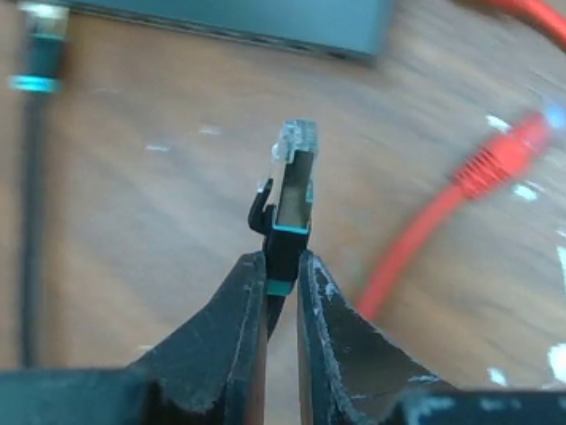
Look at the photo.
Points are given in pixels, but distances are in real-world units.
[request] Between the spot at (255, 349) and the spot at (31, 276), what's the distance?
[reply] Looks like 18.7 centimeters.
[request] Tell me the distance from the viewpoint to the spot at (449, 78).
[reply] Somewhere near 22.0 centimeters.
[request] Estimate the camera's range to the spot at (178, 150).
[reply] Roughly 24.3 centimeters.
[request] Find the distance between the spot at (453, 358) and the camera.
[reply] 22.3 centimeters.
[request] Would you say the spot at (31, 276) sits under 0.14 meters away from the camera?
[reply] Nope.
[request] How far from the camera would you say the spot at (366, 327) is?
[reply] Looks like 9.8 centimeters.
